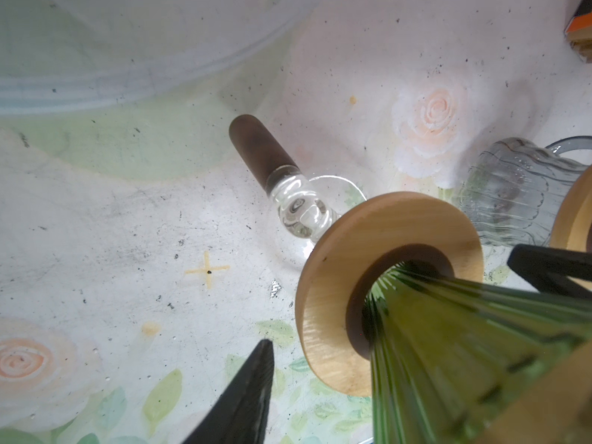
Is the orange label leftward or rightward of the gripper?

Right.

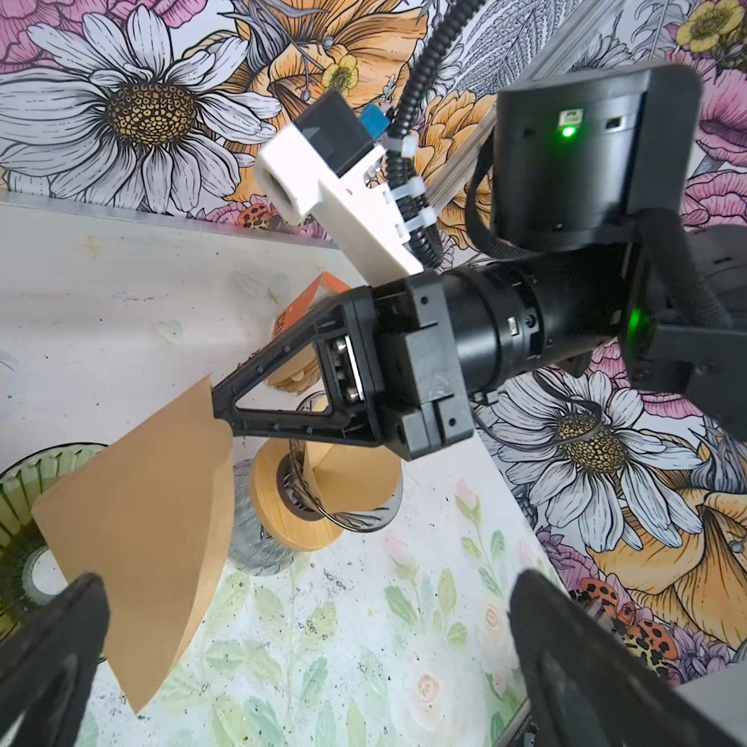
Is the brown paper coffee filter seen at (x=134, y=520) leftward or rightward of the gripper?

Left.

